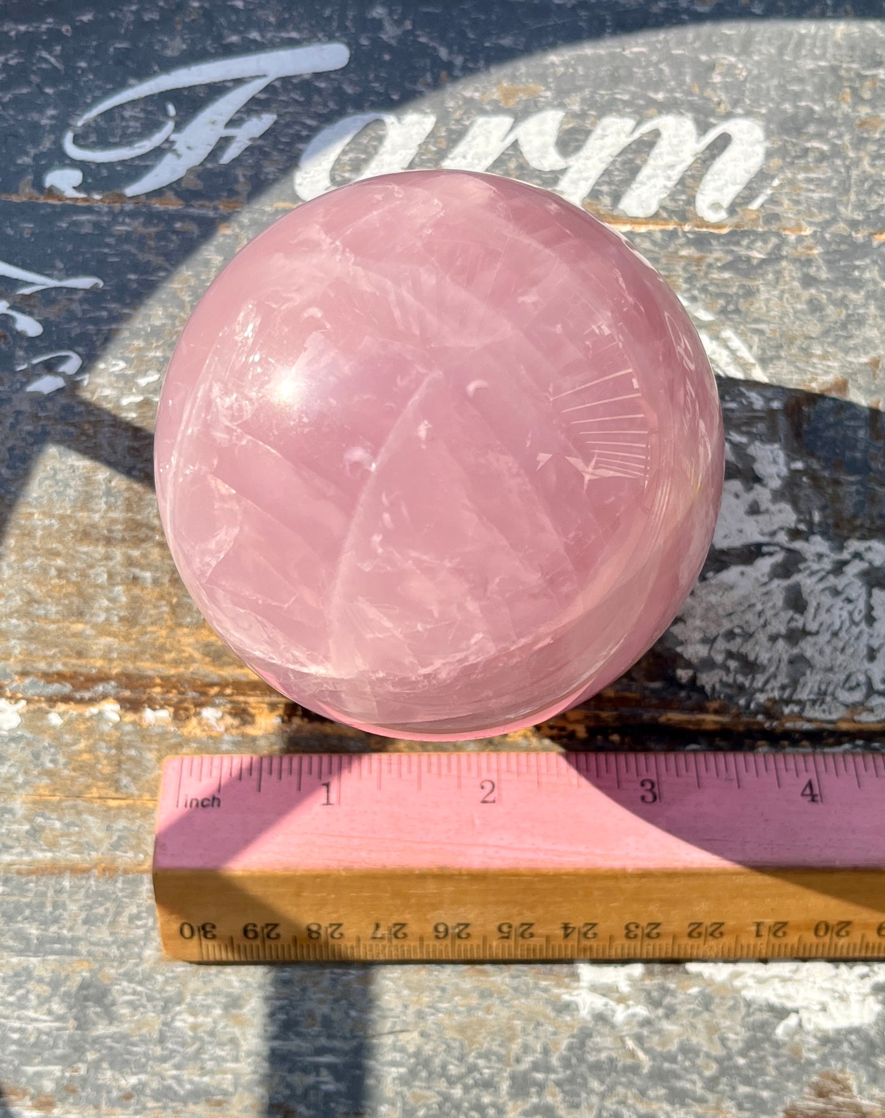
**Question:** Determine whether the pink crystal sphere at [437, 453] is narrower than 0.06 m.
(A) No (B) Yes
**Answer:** A

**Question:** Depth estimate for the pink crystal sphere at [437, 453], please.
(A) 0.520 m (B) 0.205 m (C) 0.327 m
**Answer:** B

